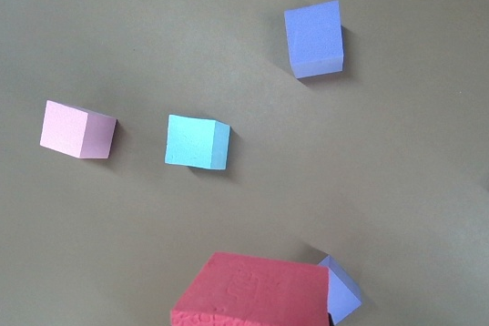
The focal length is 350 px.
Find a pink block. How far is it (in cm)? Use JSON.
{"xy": [77, 132], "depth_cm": 44.8}
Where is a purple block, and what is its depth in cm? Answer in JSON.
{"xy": [344, 294], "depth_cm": 42.0}
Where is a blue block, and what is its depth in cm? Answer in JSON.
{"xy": [312, 27], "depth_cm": 39.0}
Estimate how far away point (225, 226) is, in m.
0.496
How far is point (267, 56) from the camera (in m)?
0.459
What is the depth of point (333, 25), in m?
0.385
